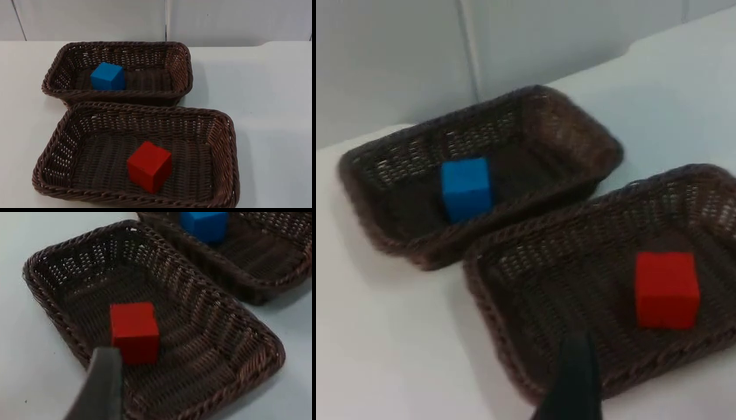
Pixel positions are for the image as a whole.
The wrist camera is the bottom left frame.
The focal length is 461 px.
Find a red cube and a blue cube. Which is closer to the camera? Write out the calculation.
Red cube: at (135, 332), depth ≈ 50.3 cm
Blue cube: at (203, 217), depth ≈ 65.0 cm
Comparison: 50.3 < 65.0
Answer: red cube
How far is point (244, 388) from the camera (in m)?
0.449
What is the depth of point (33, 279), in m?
0.570
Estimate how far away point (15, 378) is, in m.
0.534
